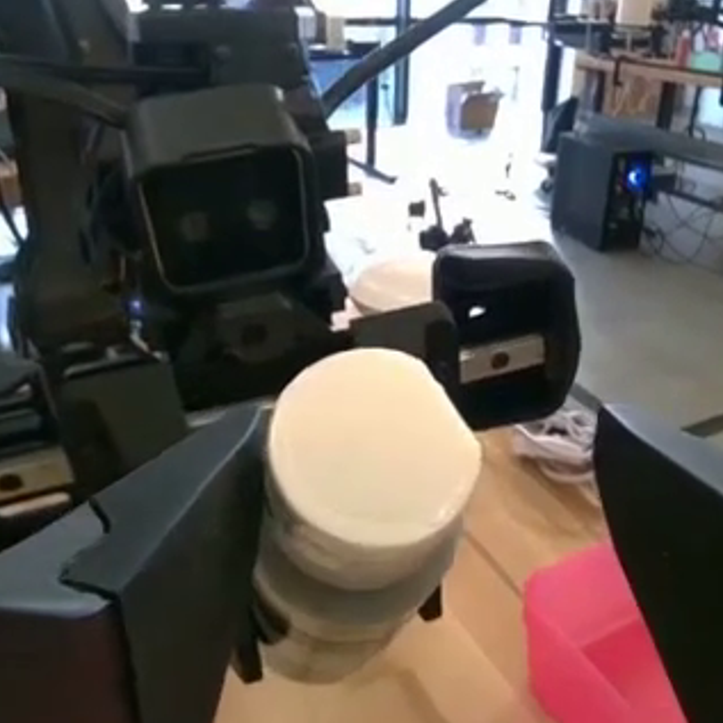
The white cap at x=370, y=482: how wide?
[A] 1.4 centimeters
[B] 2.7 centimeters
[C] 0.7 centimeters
[B] 2.7 centimeters
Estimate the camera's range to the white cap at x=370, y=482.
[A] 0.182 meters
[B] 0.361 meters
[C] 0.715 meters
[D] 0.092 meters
[D] 0.092 meters
